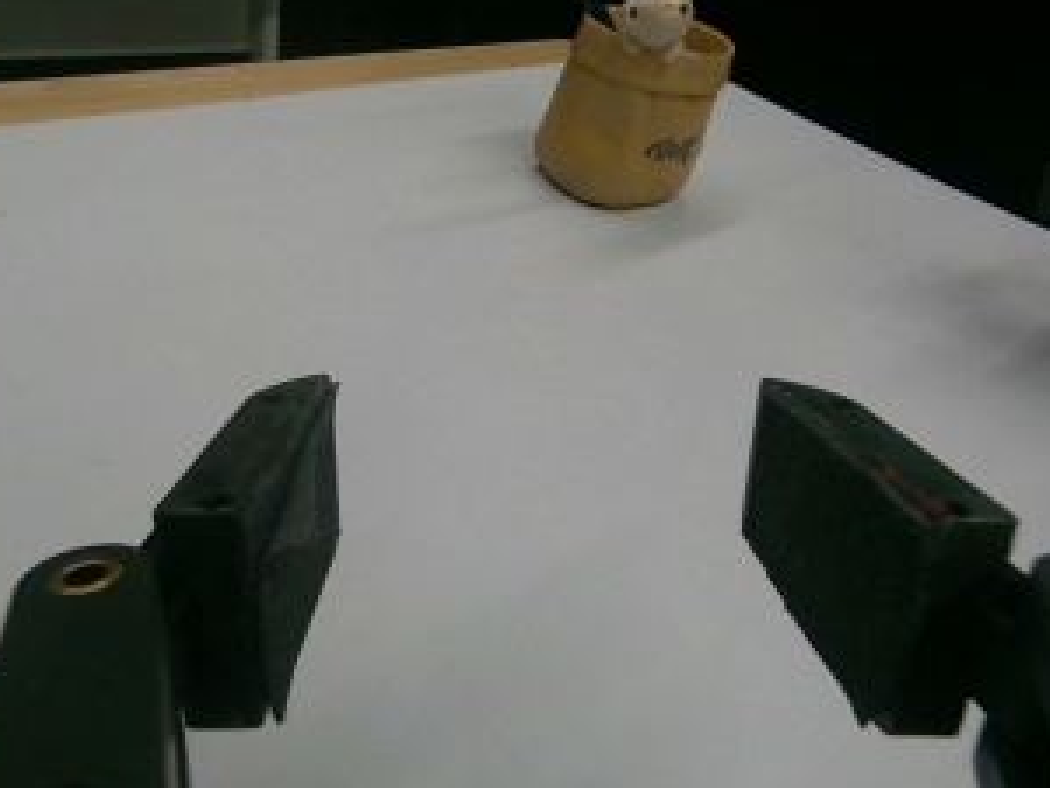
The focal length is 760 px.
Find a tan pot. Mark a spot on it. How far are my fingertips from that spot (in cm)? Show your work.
Where the fingertips would meet: pixel (538, 443), depth ~ 11.2 cm
Tan pot: pixel (621, 138), depth ~ 35.6 cm
Forward = object depth - fingertip depth = 35.6 - 11.2 = 24.4 cm
Right of the fingertips ~ 6.2 cm
Down from the fingertips ~ -12.9 cm
Total distance = sqrt(forward**2 + right**2 + down**2) = sqrt(24.4**2 + 6.2**2 + (-12.9)**2) = 28.3 cm
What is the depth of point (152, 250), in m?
0.28
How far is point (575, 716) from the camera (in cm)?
17.5
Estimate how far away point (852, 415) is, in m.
0.09
